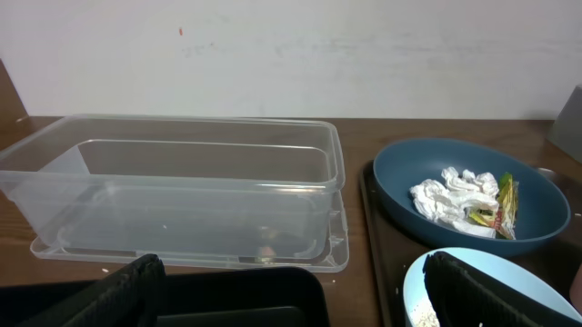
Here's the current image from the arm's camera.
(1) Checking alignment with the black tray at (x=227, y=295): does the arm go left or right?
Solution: left
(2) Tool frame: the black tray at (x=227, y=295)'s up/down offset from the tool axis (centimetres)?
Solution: down 13.9
